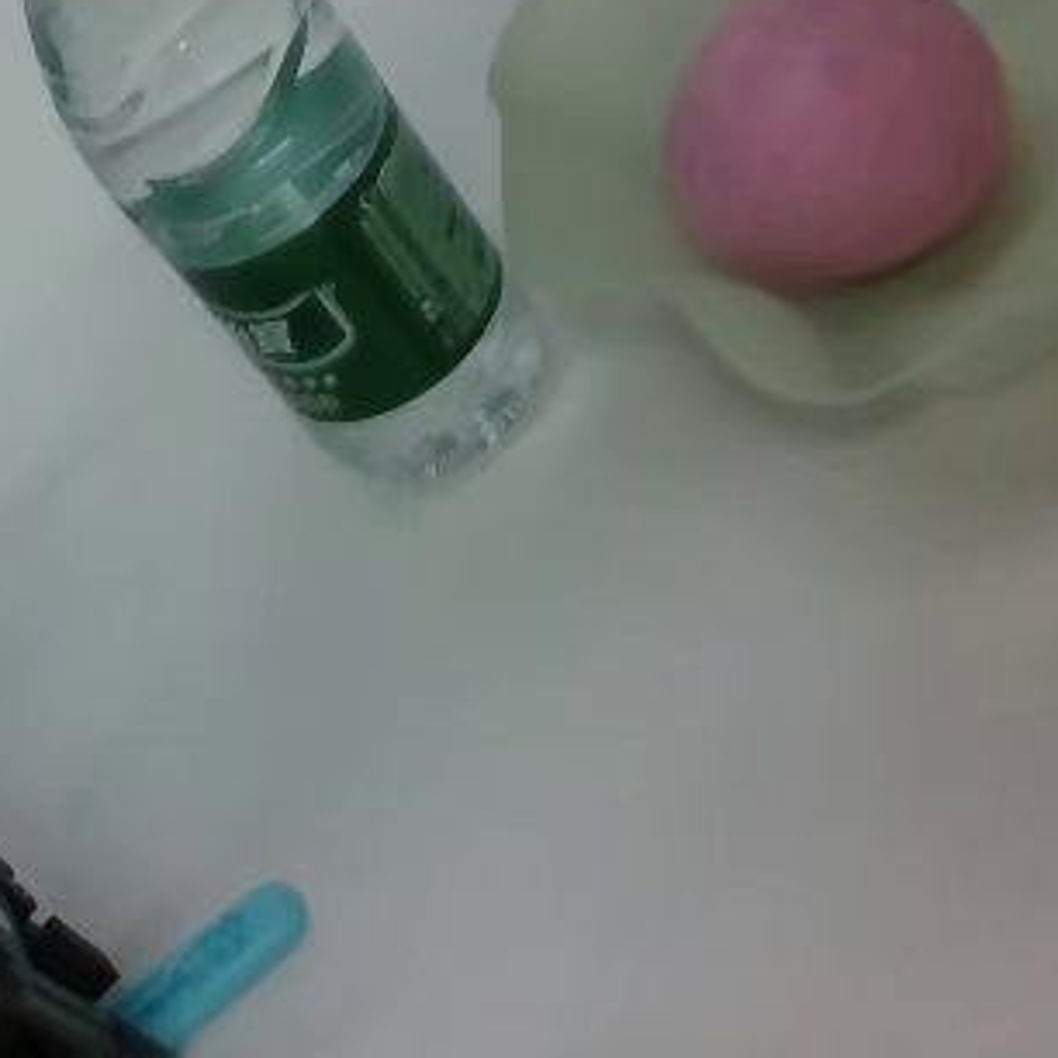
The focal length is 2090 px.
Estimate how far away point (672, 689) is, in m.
0.398
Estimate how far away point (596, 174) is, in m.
0.440
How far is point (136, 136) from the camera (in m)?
0.404
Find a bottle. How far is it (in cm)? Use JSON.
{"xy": [216, 91], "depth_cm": 39.8}
